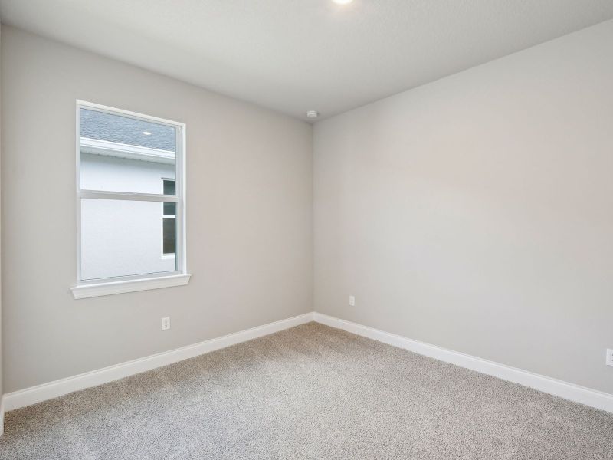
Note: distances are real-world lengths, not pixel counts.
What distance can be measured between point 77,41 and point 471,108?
3.10 m

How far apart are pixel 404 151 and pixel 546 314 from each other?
181cm

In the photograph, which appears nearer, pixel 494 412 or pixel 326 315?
pixel 494 412

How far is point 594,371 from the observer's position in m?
2.15

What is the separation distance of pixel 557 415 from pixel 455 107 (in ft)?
7.92

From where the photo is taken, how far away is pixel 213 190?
315cm

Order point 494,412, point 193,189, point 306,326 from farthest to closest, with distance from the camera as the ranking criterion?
point 306,326 > point 193,189 > point 494,412

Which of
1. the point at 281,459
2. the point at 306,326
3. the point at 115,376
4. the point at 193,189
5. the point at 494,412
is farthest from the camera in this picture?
the point at 306,326

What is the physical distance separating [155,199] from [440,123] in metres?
2.67

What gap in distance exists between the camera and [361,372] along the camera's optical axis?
106 inches

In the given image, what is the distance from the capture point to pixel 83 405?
2.19 metres

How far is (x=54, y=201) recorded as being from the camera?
7.49 feet

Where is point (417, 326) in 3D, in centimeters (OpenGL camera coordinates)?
(109, -95, -309)

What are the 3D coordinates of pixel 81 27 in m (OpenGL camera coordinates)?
(-1.51, 1.36, -2.12)

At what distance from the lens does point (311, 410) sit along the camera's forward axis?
7.00 feet

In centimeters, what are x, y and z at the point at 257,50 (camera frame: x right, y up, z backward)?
(-38, 136, -241)

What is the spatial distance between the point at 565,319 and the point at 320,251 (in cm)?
247

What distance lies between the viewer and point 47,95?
2248 mm

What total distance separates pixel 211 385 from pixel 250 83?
104 inches

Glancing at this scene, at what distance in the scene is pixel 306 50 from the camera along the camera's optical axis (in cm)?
240

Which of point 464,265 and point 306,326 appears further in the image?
point 306,326

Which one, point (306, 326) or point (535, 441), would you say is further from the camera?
point (306, 326)

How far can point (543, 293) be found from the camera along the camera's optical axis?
235 centimetres
